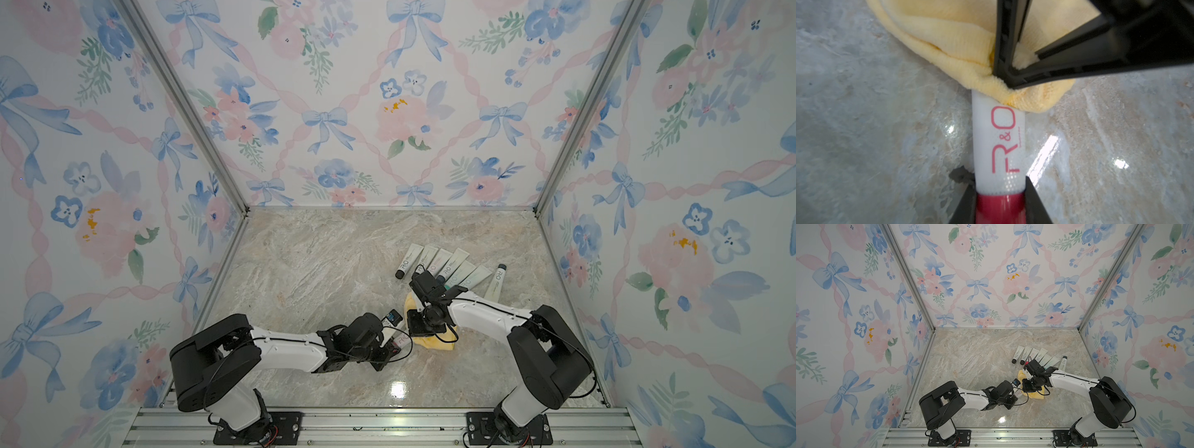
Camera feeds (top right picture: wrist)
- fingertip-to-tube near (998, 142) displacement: left 0.1 inches, up 1.3 inches, back 0.1 inches
